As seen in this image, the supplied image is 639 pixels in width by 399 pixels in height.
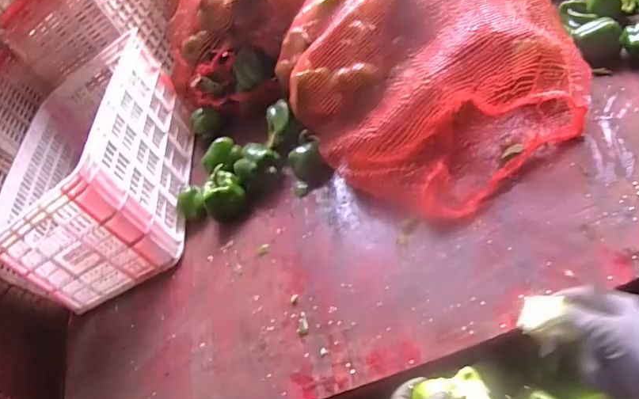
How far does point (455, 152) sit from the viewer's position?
745mm

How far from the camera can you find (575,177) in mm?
647

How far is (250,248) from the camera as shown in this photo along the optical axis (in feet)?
2.786

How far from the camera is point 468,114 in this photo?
77.9cm

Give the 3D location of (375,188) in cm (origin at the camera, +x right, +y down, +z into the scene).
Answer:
(8.7, -1.7, 76.0)

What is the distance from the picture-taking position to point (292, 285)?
75.9 centimetres

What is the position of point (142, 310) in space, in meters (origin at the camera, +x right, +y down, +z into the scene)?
(-0.352, 0.200, 0.894)

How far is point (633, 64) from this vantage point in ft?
2.392

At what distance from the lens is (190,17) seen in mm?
1066

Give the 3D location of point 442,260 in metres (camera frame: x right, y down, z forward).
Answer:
(0.173, 0.085, 0.669)

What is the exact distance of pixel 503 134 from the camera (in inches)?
29.43

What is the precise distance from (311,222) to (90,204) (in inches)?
15.20

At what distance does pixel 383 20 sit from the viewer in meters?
0.756

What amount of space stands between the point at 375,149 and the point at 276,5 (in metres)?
0.417
